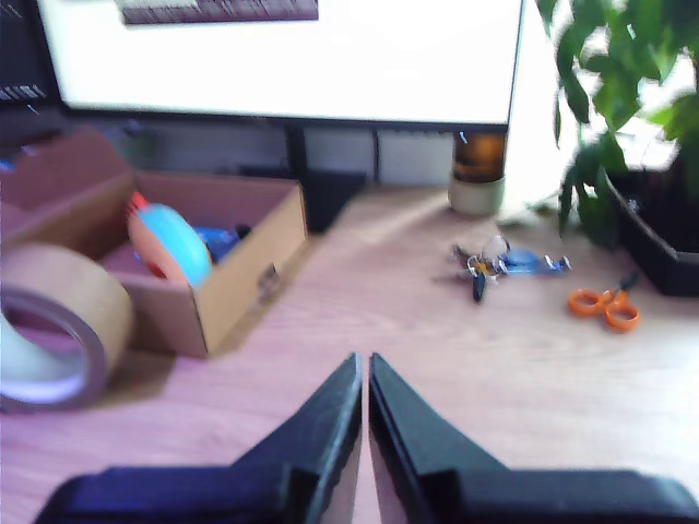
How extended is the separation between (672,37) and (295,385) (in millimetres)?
429

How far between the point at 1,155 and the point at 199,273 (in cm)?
49.2

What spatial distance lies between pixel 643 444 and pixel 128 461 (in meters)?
0.311

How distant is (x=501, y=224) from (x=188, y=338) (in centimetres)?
36.5

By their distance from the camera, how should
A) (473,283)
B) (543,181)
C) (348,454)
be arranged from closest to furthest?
1. (348,454)
2. (473,283)
3. (543,181)

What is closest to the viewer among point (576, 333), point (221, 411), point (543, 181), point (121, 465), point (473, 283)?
point (121, 465)

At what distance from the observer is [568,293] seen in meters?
0.442

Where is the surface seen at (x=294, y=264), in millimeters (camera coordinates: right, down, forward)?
(-62, 3, 502)

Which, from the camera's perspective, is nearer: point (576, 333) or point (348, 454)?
point (348, 454)

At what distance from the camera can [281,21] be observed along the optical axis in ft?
1.667

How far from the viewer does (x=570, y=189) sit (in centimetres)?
52.8

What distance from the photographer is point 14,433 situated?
0.326m

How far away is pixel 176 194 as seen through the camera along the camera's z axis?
0.563 metres

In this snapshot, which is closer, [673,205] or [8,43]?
[673,205]

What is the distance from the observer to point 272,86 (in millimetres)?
542

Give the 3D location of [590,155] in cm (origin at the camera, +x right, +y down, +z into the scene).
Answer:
(23.6, -10.7, 50.3)

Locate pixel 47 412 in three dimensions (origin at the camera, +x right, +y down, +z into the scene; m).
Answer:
(-0.211, 0.103, 0.342)

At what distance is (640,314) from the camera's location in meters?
0.411

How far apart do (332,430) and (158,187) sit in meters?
0.535

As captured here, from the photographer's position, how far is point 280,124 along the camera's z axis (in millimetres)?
560

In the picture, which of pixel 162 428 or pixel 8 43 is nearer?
pixel 162 428

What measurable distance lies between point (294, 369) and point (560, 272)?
0.270m

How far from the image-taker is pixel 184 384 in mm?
360
